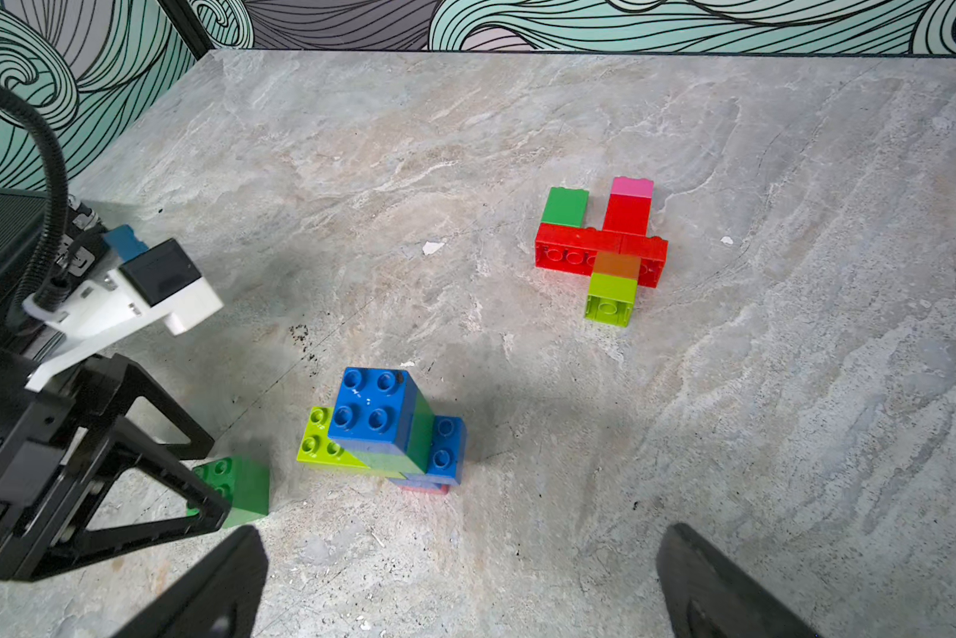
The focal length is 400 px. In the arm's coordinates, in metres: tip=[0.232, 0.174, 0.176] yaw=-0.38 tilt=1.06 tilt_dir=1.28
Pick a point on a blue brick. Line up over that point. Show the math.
Blue brick: pixel (447, 447)
Going straight down, the gripper lands at: (502, 582)
Offset right in the picture ≈ -0.023 m
Offset up in the picture ≈ 0.059 m
Picture right, in the arm's axes = (cos(yaw), sin(yaw)) = (cos(-0.38), sin(-0.38)) = (0.929, -0.371)
Picture up, in the arm's axes = (-sin(yaw), cos(yaw)) = (0.371, 0.929)
Move = offset right × picture right + offset up × picture up = -0.023 × (0.929, -0.371) + 0.059 × (0.371, 0.929) = (0.001, 0.063) m
New position = tip + move = (0.232, 0.174) + (0.001, 0.063) = (0.233, 0.237) m
Length of the move = √(0.001² + 0.063²) = 0.063 m
Already lined up (within 0.02 m)? 0.063 ≥ 0.02, so no
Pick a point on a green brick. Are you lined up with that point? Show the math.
Green brick: pixel (610, 291)
Going straight down, the gripper lands at: (502, 582)
Offset right in the picture ≈ 0.091 m
Offset up in the picture ≈ 0.169 m
Picture right, in the arm's axes = (cos(yaw), sin(yaw)) = (cos(-0.38), sin(-0.38)) = (0.929, -0.371)
Picture up, in the arm's axes = (-sin(yaw), cos(yaw)) = (0.371, 0.929)
Move = offset right × picture right + offset up × picture up = 0.091 × (0.929, -0.371) + 0.169 × (0.371, 0.929) = (0.147, 0.123) m
New position = tip + move = (0.232, 0.174) + (0.147, 0.123) = (0.379, 0.297) m
Length of the move = √(0.147² + 0.123²) = 0.192 m
Lined up (within 0.02 m)? 0.192 ≥ 0.02, so no
